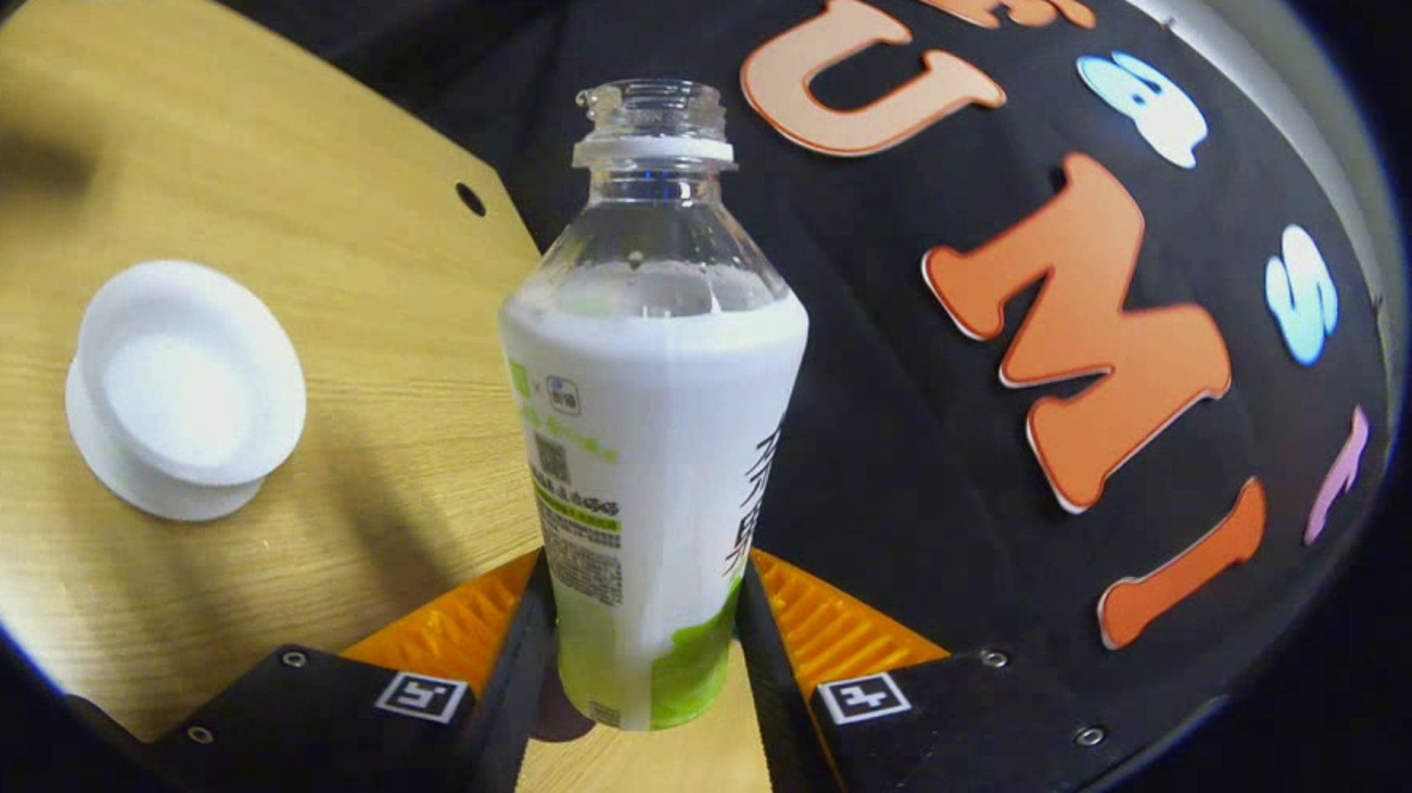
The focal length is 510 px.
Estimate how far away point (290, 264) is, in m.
0.283
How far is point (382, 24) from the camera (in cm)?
62.9
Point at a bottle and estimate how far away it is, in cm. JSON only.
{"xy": [655, 318], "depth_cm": 8.1}
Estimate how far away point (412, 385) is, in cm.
32.1
